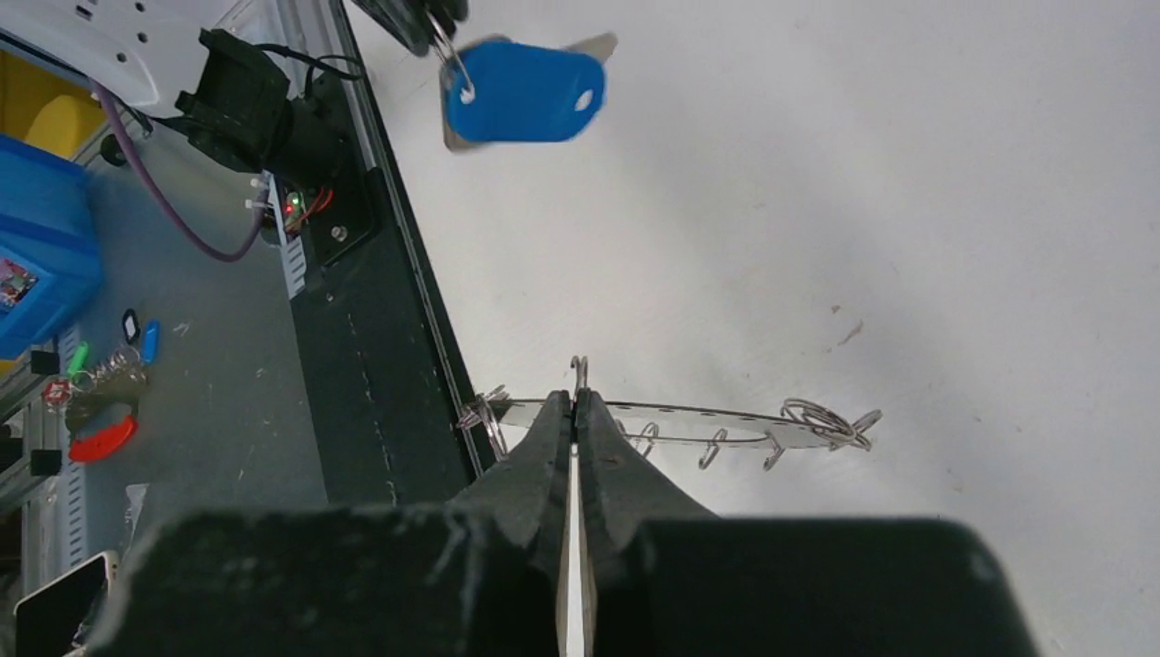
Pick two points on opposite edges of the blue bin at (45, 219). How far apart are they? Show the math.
Real span ≈ 22.7 cm
Edges: (51, 155), (51, 336)
Span in the image = 336 − 155 = 181 px
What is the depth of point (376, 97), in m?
0.54
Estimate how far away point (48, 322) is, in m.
0.68
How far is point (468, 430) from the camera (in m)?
0.42
